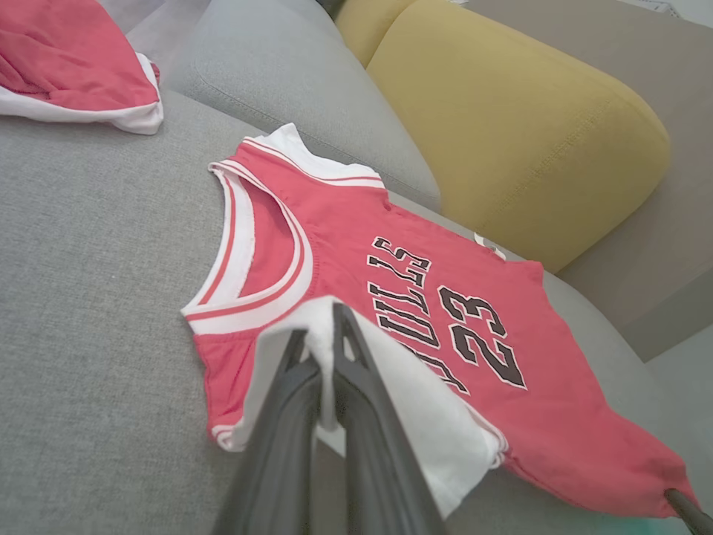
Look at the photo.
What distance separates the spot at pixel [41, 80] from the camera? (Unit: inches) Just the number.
9.0

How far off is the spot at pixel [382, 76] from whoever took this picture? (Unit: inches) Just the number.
53.7

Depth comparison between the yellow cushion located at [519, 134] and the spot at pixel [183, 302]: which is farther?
yellow cushion located at [519, 134]

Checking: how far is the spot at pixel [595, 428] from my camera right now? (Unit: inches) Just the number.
12.6

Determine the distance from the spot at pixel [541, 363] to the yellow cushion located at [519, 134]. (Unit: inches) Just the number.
21.2

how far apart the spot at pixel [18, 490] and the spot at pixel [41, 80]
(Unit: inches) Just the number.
10.1

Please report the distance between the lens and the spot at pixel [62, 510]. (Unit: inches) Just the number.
4.4

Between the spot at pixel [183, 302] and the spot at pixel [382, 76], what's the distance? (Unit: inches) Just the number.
54.6

